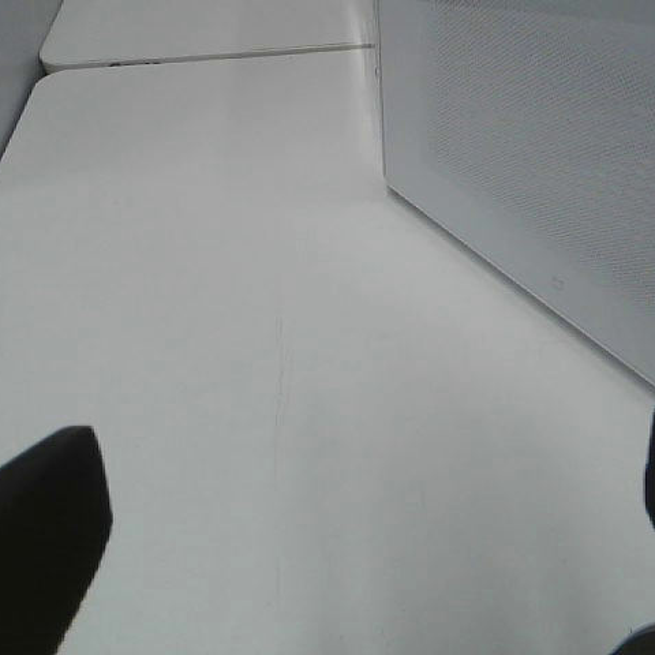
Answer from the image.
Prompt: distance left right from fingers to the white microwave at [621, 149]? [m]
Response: 0.124 right

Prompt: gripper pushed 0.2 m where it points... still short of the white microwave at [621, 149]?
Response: Yes

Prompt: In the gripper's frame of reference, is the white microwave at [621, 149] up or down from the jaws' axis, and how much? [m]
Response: 0.021 up

